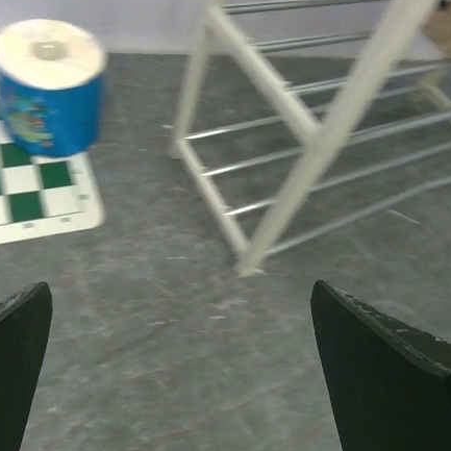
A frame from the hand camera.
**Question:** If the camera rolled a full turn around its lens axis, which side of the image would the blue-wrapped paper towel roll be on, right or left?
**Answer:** left

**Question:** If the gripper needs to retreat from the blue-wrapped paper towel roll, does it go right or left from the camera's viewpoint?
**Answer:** right

